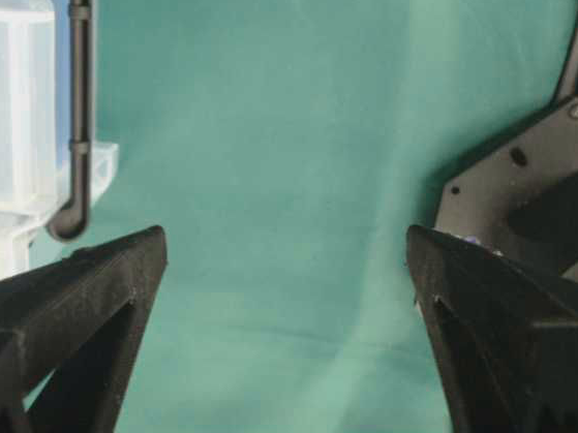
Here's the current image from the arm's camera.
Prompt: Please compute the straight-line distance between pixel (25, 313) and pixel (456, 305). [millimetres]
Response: 76

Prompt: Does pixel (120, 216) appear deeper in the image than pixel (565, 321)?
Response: yep

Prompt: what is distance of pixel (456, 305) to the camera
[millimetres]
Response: 127

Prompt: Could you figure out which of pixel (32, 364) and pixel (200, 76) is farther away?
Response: pixel (200, 76)

